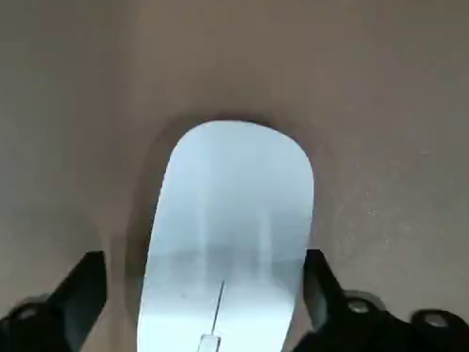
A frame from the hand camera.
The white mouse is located three centimetres from the end effector's fingertips.
